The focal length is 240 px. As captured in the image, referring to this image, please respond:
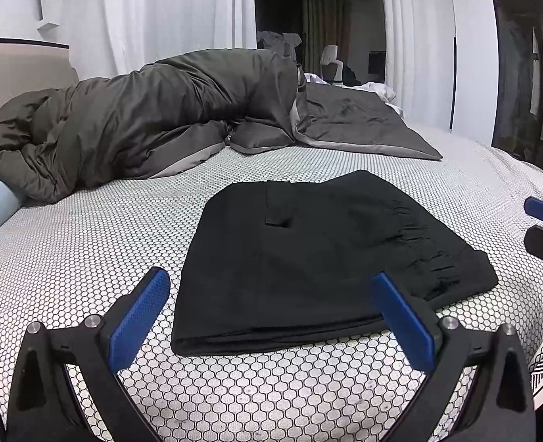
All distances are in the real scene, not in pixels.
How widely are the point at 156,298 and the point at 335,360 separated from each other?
0.474 feet

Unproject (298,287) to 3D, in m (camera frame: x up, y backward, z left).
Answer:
(-0.059, -0.212, -0.023)

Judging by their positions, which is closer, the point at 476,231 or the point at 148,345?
the point at 148,345

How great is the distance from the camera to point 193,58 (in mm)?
704

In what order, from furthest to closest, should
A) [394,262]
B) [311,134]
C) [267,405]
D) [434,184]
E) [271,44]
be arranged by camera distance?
[271,44] → [311,134] → [434,184] → [394,262] → [267,405]

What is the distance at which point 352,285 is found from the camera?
213 mm

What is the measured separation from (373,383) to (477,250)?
23.4 cm

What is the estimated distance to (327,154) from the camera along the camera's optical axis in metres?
0.699

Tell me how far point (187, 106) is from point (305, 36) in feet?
13.213

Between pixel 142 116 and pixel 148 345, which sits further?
pixel 142 116

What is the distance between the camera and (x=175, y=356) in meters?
0.172

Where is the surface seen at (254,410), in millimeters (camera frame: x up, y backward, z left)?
(-132, -135, 12)

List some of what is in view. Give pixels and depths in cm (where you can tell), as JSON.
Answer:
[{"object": "pants", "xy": [318, 258], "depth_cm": 24.3}, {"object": "bed", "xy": [79, 250]}]

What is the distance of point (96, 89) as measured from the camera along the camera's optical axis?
50.2cm

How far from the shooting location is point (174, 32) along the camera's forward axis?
174.8 centimetres

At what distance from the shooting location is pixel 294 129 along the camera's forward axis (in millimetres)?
759

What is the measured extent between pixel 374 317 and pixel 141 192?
518 mm

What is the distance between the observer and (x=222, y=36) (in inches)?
74.02
